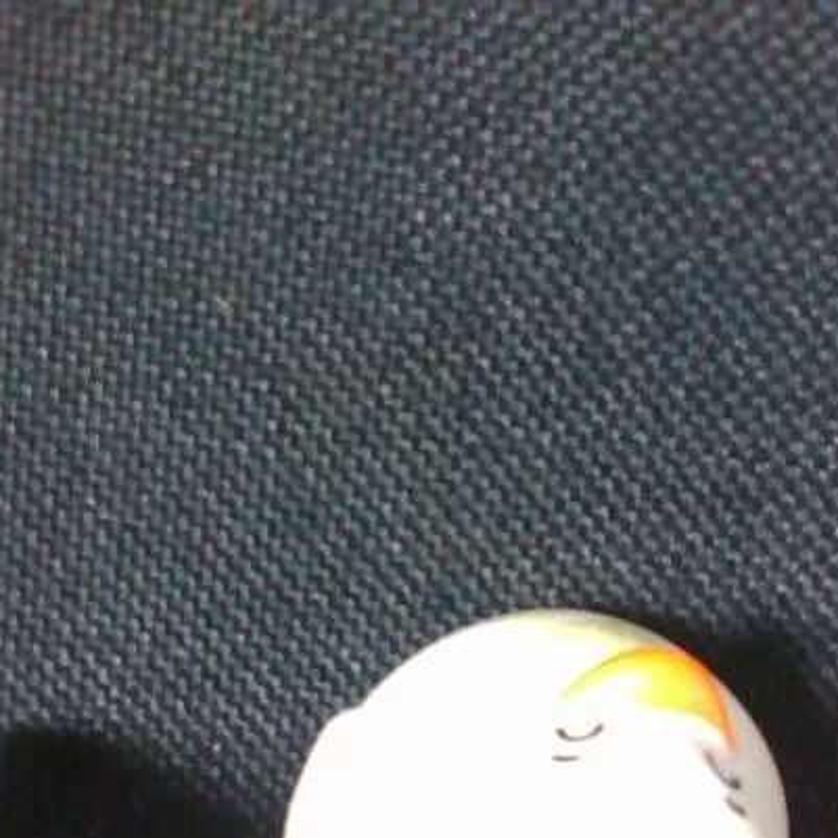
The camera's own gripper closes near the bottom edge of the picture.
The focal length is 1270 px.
### What's the lateral misalignment of the small cream-white glossy figurine relative to the jaws?
Right: 6 mm.

### up/down in my cam frame to face the small cream-white glossy figurine
Up.

### Find the distance between the small cream-white glossy figurine and the camera.
97 mm.

